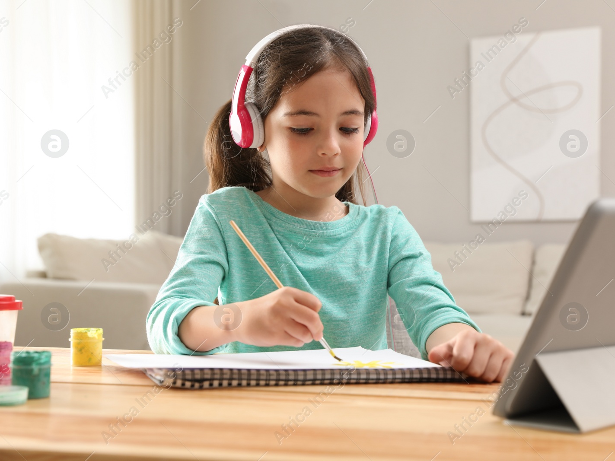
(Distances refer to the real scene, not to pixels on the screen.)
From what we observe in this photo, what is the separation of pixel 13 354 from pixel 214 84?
3.42 meters

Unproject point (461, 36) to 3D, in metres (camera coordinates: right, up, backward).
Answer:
(0.88, 1.11, -3.40)

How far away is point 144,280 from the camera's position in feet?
9.35

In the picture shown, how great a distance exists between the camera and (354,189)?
134cm

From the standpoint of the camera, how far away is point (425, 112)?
3474 mm

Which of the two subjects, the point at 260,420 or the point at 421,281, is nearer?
the point at 260,420

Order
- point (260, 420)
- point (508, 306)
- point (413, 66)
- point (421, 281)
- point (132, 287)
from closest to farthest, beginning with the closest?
1. point (260, 420)
2. point (421, 281)
3. point (132, 287)
4. point (508, 306)
5. point (413, 66)

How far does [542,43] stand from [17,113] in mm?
2660

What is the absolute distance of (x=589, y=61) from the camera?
10.4 feet

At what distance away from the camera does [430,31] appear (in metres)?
3.45

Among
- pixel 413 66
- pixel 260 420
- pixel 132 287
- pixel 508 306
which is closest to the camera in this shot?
pixel 260 420

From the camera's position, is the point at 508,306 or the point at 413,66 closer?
the point at 508,306

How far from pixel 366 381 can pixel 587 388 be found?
230 mm

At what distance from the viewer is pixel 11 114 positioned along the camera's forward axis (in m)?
2.48

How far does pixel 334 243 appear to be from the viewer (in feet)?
3.67

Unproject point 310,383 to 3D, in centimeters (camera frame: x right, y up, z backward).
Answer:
(0, -16, -63)

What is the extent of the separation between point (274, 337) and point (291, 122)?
16.6 inches

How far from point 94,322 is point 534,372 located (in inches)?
84.0

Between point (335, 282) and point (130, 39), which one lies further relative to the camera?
point (130, 39)

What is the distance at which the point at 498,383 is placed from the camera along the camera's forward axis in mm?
689

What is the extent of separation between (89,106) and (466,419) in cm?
285

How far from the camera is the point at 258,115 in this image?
3.52 feet

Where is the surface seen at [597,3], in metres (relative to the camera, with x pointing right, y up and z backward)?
(1.56, 1.23, -3.19)
